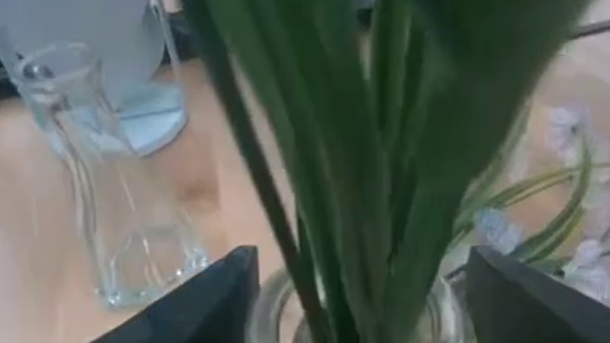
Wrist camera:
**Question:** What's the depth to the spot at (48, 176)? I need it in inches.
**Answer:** 14.3

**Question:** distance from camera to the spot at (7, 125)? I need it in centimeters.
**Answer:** 42.6

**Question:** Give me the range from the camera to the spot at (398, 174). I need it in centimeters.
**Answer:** 7.4

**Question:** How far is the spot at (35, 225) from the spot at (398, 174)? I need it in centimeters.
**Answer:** 31.1

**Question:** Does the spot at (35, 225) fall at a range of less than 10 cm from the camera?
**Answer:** no

